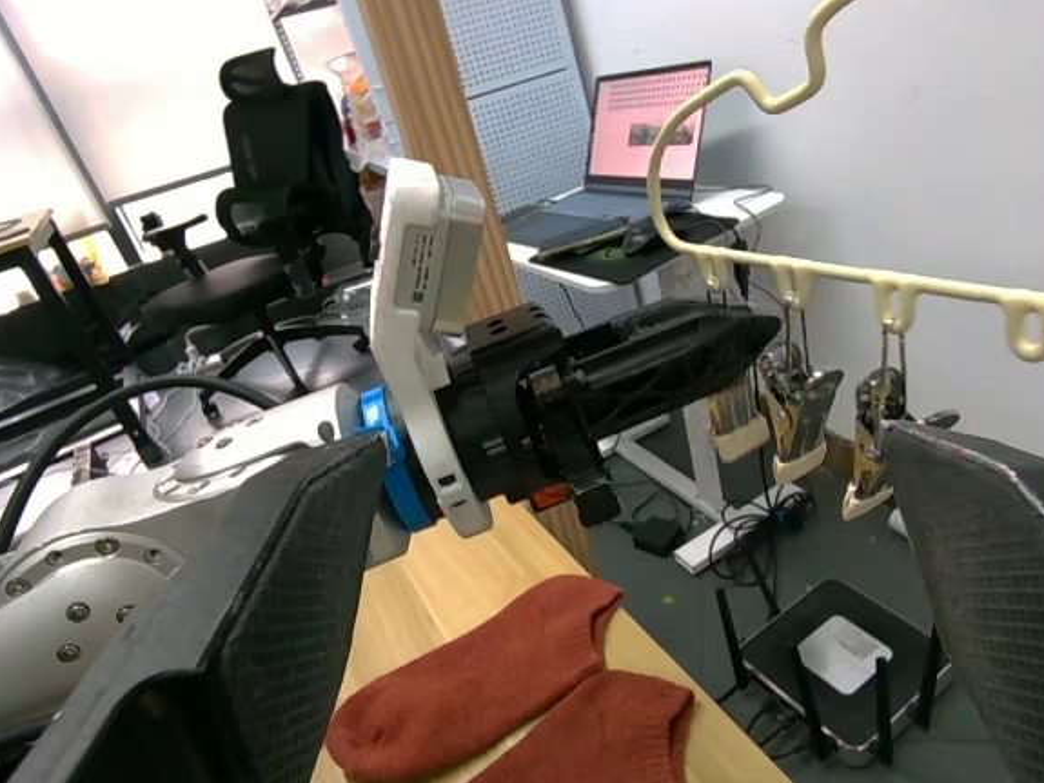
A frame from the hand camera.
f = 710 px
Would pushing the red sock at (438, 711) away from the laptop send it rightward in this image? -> No
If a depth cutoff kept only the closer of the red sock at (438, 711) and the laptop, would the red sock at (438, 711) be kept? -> Yes
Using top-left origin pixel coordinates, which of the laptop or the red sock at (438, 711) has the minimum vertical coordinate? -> The laptop
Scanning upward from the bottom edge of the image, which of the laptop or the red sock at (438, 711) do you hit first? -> The red sock
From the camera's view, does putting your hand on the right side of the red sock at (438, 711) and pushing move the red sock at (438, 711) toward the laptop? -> No
